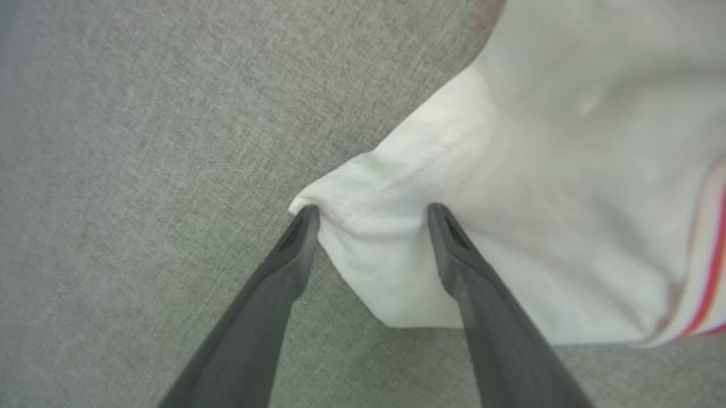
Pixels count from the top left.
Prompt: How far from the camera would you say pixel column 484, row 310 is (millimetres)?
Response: Around 66 millimetres.

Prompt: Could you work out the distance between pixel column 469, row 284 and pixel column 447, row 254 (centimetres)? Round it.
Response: Around 1 centimetre.

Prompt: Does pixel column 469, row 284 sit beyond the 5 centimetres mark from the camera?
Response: Yes.

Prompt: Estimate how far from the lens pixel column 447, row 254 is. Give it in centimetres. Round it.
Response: Around 8 centimetres.

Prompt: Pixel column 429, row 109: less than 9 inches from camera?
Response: Yes.

